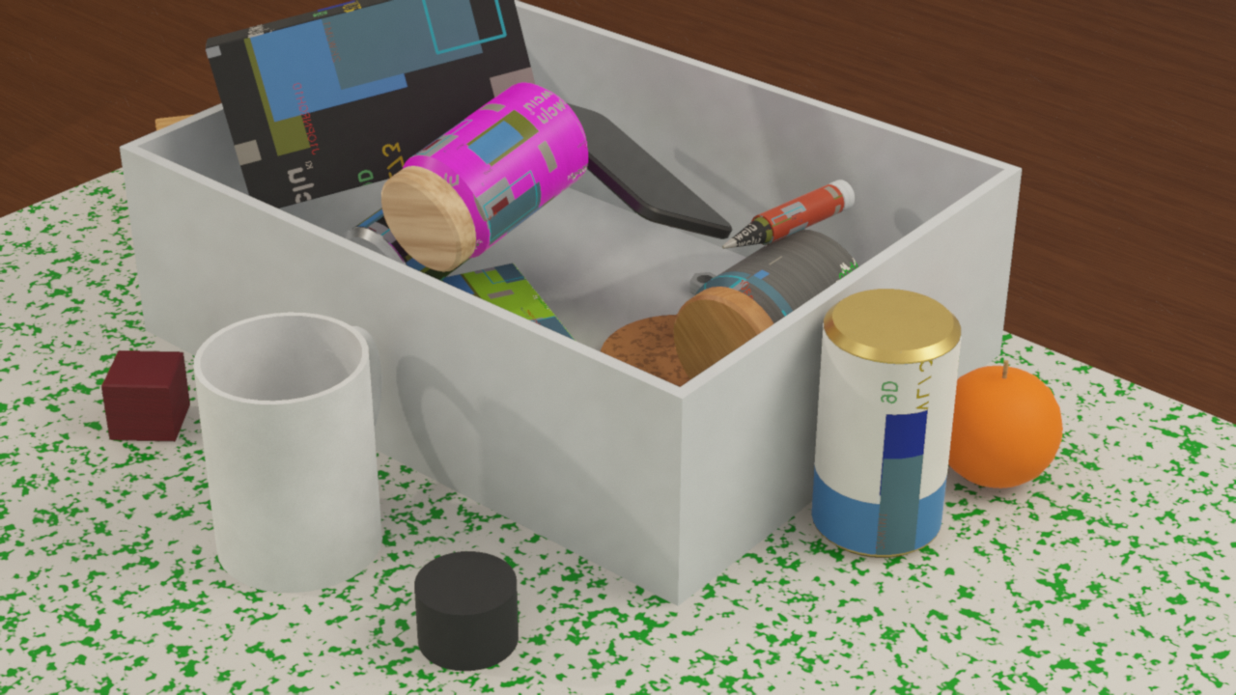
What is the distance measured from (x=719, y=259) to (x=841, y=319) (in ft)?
0.98

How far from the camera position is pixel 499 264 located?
4.190 ft

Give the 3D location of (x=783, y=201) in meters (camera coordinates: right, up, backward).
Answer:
(0.100, 0.088, -1.245)

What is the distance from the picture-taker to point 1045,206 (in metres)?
2.66

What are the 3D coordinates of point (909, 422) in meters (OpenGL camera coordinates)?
(0.139, -0.036, -0.983)

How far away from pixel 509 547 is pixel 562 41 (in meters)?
0.40

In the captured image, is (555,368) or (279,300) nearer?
(555,368)

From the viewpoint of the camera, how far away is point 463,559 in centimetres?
97.5

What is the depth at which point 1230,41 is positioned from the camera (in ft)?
10.21

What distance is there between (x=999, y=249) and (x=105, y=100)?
2.04 meters

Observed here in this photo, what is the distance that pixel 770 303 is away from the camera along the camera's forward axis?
1.10 metres

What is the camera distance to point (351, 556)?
1010 millimetres

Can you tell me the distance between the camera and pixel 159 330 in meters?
1.21

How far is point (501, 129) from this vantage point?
3.606 ft

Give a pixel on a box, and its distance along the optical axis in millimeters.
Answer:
(359,88), 1148 millimeters

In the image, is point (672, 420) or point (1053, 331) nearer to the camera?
point (672, 420)

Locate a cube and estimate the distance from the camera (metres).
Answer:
(146, 396), 1.101 metres

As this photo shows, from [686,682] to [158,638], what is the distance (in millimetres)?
251

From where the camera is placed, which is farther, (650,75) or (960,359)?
(650,75)
